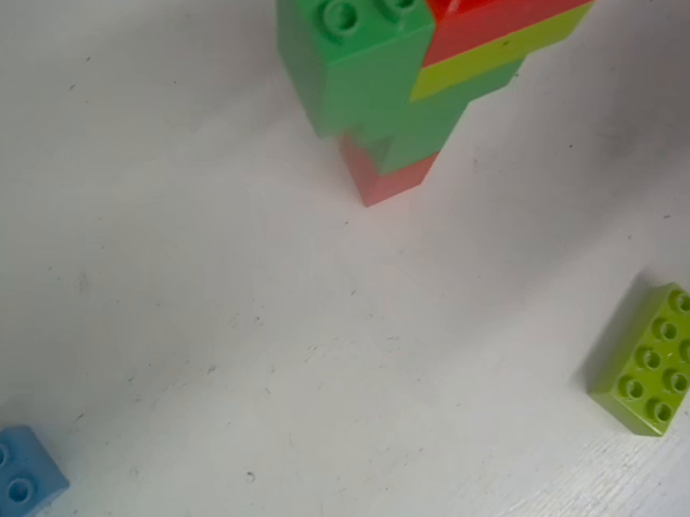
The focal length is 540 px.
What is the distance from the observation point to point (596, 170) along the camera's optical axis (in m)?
0.29

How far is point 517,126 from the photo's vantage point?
0.964ft

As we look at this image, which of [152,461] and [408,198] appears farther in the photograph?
[408,198]

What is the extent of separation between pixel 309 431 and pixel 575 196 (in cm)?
17.9

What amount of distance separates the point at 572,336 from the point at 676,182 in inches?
4.11

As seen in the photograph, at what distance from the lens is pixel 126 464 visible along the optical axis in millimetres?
235

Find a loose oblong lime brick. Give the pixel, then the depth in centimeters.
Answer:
(654, 364), 25.0 centimeters

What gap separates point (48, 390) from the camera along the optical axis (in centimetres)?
24.0

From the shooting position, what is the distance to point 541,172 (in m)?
0.29

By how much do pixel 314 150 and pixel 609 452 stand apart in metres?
0.20

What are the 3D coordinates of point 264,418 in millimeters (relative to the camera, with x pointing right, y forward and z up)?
(-36, 245, -69)

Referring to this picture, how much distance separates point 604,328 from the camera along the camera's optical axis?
0.894 ft

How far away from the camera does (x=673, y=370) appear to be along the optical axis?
0.818ft

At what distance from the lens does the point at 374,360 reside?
0.842 ft

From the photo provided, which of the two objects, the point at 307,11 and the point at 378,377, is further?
the point at 378,377

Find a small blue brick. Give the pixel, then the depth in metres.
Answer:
(4,485), 0.210 metres

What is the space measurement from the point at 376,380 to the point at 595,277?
126mm

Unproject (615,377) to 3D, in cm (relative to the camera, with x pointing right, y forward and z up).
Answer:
(12.9, 25.1, -5.3)

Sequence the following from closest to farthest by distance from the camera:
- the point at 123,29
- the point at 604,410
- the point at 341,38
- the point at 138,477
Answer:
1. the point at 341,38
2. the point at 138,477
3. the point at 604,410
4. the point at 123,29
